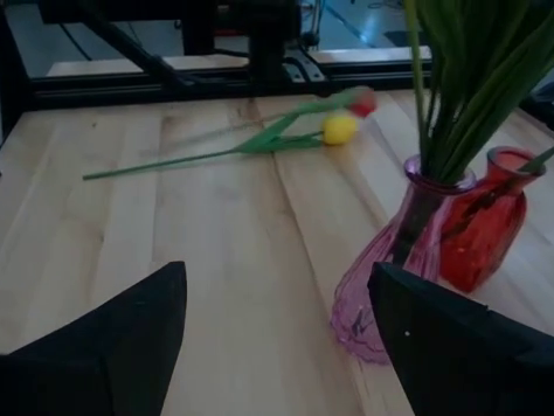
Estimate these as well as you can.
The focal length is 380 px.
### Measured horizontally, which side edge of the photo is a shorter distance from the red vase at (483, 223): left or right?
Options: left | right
right

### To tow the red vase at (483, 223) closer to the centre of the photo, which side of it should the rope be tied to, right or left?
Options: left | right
left

